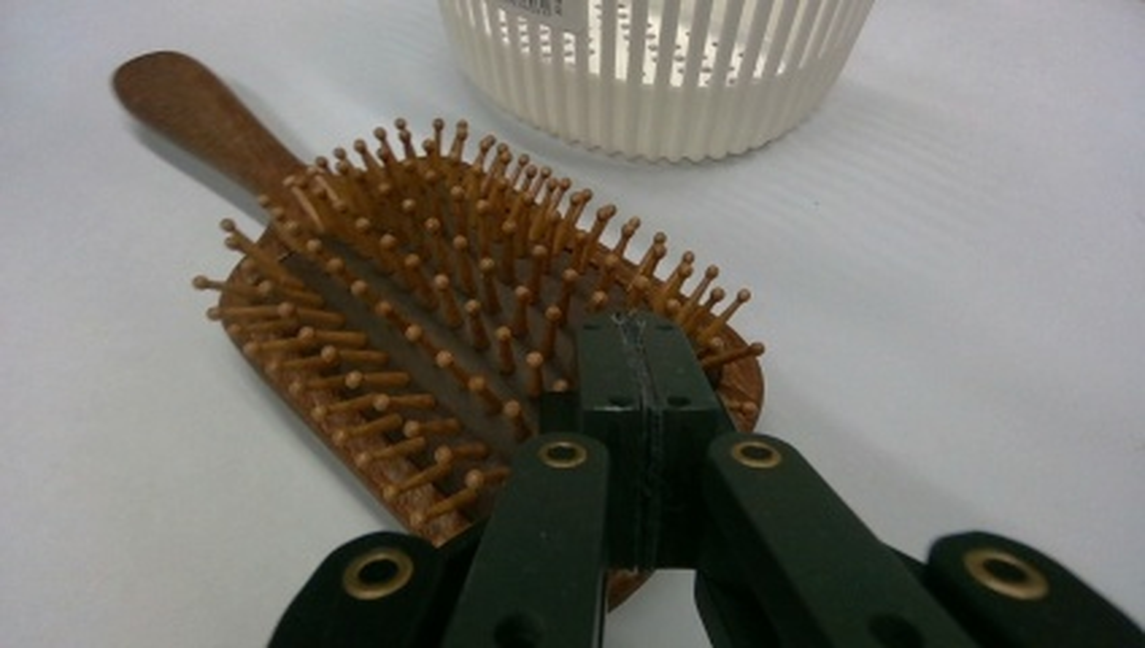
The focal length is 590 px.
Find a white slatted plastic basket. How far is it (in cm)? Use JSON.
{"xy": [657, 79], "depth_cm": 16.1}
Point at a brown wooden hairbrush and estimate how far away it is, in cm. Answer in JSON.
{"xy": [414, 284], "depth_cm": 13.4}
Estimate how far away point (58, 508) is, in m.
0.131
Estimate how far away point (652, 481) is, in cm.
7.4
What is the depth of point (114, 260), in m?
0.172
